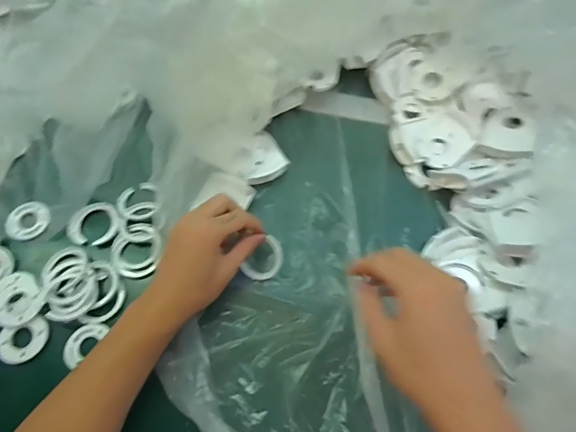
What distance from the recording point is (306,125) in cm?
48.9

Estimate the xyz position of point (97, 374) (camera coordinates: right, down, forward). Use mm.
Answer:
(-156, 130, 306)

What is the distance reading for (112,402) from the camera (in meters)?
0.31

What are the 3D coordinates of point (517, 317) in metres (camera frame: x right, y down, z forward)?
(0.213, 0.095, 0.346)

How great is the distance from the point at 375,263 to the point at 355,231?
0.12 meters

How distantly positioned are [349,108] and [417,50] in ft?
0.38

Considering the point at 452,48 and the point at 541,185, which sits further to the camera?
the point at 452,48

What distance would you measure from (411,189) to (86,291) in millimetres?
378

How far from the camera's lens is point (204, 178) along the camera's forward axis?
0.43m

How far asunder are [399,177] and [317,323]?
8.18 inches

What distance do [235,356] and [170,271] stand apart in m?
0.10

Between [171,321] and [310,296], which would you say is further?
[310,296]

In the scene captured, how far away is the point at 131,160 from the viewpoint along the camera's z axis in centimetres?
46.1

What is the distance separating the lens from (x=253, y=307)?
15.16 inches

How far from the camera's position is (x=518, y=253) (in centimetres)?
34.4

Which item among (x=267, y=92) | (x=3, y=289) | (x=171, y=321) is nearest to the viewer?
(x=171, y=321)

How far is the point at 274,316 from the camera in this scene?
38.1 centimetres

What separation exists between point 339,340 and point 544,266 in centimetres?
20.7

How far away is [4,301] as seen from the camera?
37.1cm

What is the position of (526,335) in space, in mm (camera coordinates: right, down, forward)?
(214, 107, 333)

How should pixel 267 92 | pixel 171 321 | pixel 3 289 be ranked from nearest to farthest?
pixel 171 321
pixel 3 289
pixel 267 92

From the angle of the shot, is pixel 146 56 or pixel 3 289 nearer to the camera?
pixel 3 289

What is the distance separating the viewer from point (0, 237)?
0.41m
